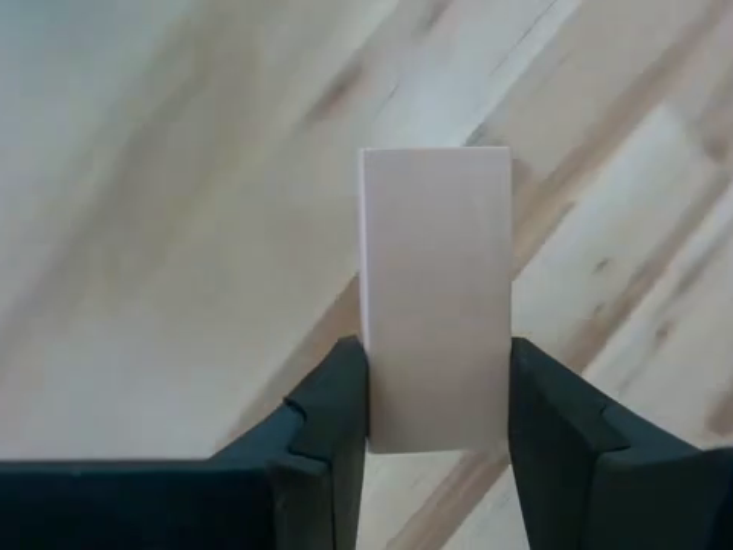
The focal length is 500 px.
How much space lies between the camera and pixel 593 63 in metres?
0.160

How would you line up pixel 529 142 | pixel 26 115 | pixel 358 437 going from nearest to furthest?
pixel 358 437 → pixel 26 115 → pixel 529 142

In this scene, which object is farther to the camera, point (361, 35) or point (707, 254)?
point (707, 254)

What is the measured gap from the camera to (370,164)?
0.100 m

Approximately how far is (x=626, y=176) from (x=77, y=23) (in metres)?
0.175

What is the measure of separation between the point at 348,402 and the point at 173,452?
0.099 meters

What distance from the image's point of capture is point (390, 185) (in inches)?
3.89

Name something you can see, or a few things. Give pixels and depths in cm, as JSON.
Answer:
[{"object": "pale tan block", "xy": [435, 275], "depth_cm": 9.8}]

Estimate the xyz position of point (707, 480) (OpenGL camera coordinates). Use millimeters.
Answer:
(30, -18, -42)

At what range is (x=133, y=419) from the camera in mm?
153

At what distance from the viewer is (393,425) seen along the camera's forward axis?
0.324ft

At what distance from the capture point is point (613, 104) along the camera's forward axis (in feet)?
0.534

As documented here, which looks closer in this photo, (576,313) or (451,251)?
(451,251)

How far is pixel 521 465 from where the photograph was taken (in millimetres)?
85

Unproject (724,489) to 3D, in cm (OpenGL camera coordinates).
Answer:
(3.0, -1.8, -4.0)

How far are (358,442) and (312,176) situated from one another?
8.5cm

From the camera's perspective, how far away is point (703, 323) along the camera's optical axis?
0.582 ft

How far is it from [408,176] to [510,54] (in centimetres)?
8.5
